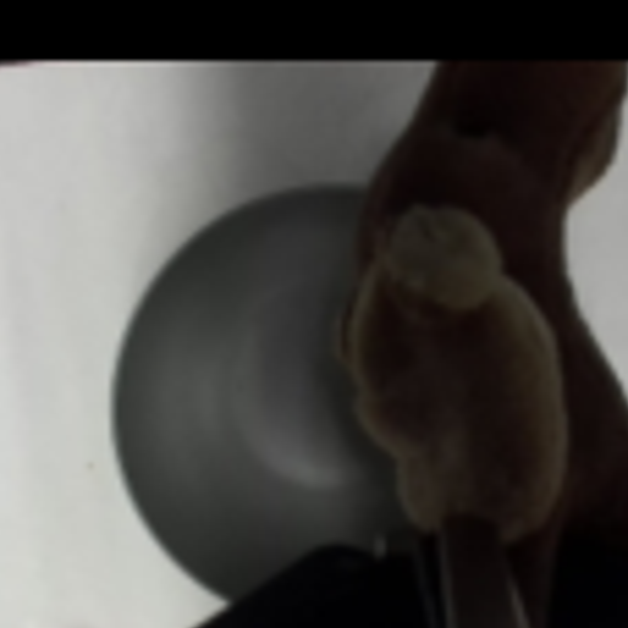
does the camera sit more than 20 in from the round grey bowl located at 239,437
No
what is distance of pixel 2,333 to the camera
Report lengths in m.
0.313 m
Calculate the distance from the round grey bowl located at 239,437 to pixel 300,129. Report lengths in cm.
14.4 cm
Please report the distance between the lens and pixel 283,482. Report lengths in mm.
313 mm
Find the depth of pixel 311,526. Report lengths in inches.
12.0 in
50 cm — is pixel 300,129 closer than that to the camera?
Yes
